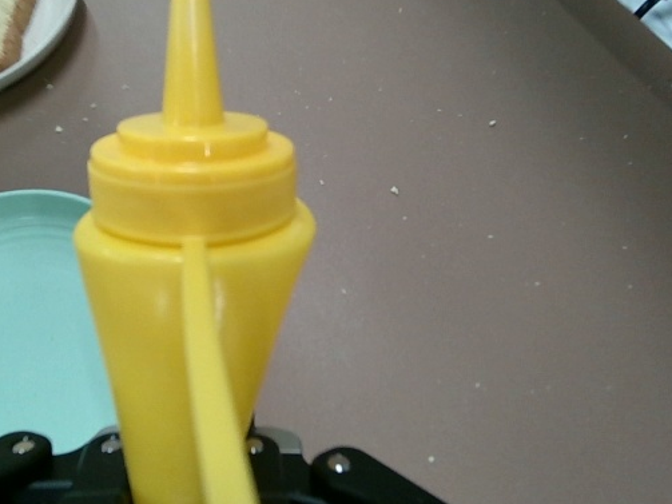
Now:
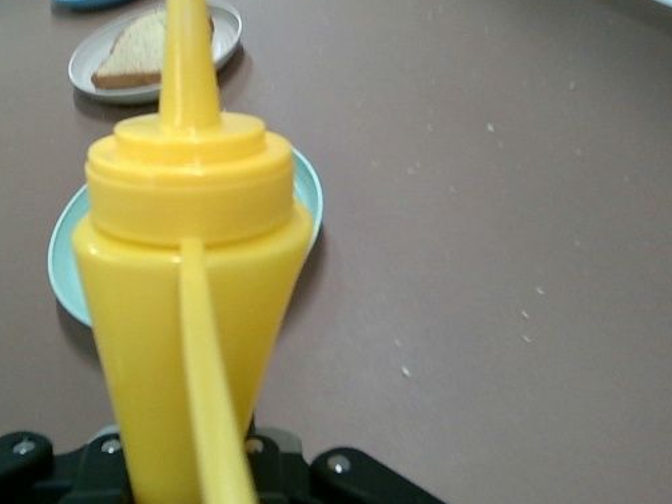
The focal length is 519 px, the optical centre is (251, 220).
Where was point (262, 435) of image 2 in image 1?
on the gripper
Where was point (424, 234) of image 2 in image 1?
[305, 365]
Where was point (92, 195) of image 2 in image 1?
moved
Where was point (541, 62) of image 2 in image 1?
[461, 76]
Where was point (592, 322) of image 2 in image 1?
out of view
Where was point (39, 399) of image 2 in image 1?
out of view
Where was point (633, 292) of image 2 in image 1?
[525, 459]
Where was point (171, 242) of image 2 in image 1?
moved
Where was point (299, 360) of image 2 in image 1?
out of view
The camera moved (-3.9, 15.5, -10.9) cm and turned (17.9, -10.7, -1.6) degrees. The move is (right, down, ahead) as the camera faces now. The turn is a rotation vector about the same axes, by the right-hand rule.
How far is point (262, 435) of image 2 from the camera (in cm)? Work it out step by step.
Same point in image 1: it moves with the camera, so can't triangulate
Depth ≈ 12.4 cm
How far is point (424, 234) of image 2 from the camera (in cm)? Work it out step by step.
Same point in image 1: (305, 365)
Lens distortion: small
With the camera's turn undone = (305, 365) rotated by (-17.9, 10.7, 1.6) degrees = (417, 579)
Shift in y = 579 - 234 = 345 px
Pixels from centre = 579 - 220 = 359 px
Depth = (focal length * move down - pixels from centre * move ahead) / shift = (519 * 15.5 - 359 * (-10.9)) / 345 = (8044.5 - (-3913.1)) / 345 = 11957.6 / 345 = 34.7 cm
